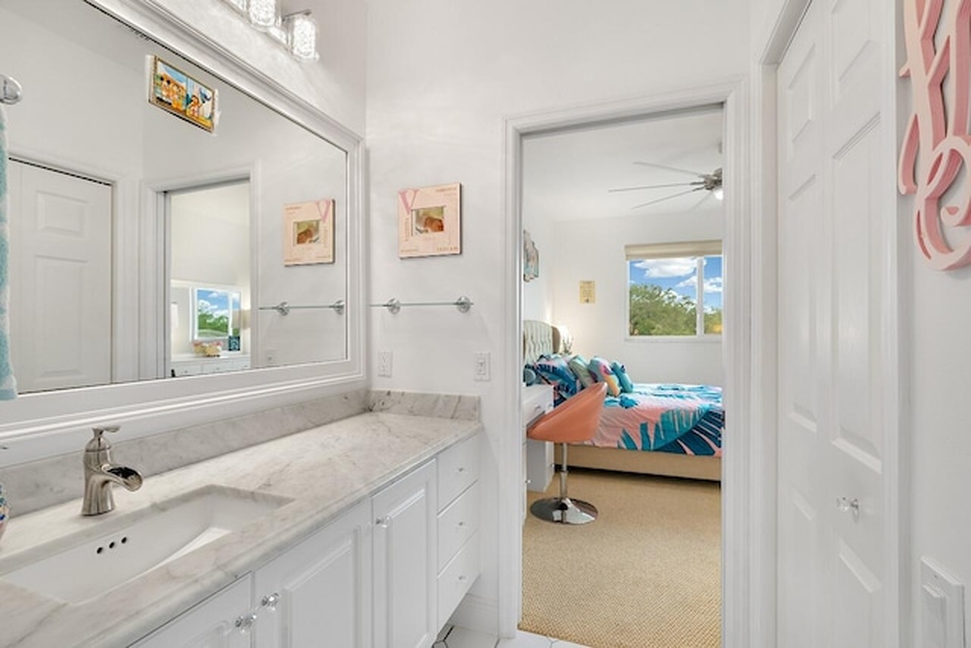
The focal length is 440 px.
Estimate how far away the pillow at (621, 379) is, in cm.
421.9
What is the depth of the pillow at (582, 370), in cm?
391.0
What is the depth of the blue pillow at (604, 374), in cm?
398.2
